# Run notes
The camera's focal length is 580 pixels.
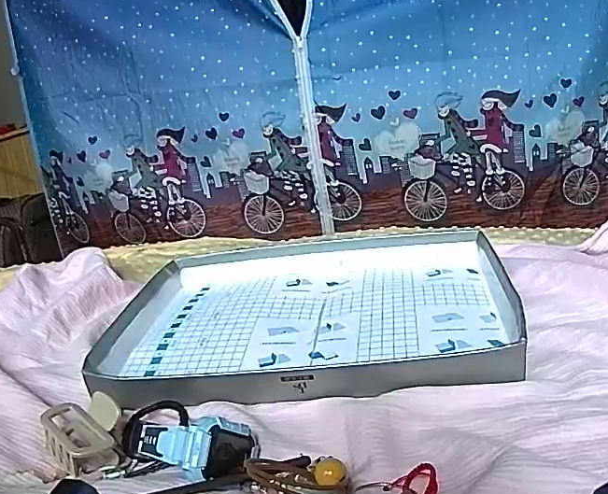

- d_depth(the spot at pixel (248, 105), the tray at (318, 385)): 849 millimeters.
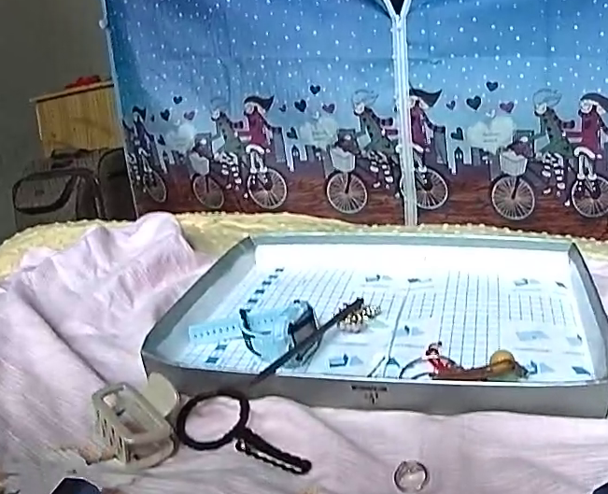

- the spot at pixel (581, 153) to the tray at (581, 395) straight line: 879 millimeters.
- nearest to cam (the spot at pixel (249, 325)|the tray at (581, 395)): The tray at (581, 395).
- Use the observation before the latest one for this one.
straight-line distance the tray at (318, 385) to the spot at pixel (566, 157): 981 millimeters.
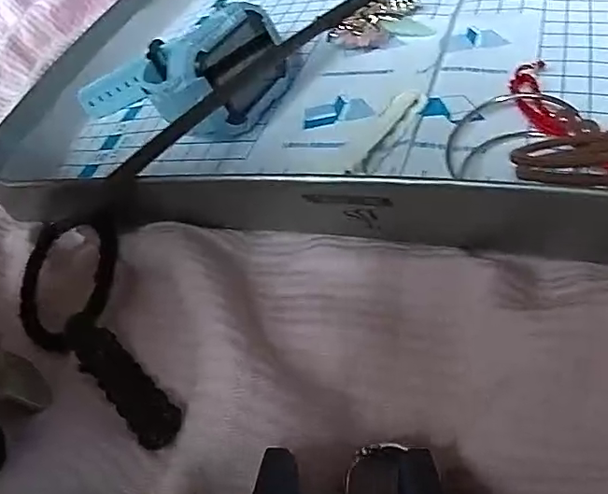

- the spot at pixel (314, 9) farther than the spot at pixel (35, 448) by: 136 millimeters.
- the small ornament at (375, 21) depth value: 230 millimeters.
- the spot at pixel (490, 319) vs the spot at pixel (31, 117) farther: The spot at pixel (31, 117).
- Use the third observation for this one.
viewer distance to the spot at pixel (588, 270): 124 millimeters.
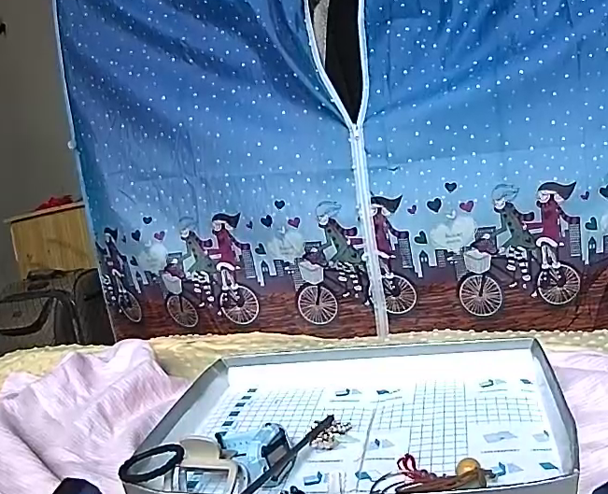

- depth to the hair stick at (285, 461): 418 millimeters.
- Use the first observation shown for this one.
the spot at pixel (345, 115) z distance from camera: 1204 millimeters.
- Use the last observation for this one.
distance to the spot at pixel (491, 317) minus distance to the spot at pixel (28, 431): 662 millimeters.
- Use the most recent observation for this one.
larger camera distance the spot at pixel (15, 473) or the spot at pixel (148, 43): The spot at pixel (148, 43).
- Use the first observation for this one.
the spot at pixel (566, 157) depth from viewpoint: 1147 millimeters.
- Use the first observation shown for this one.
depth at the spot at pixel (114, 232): 1426 millimeters.
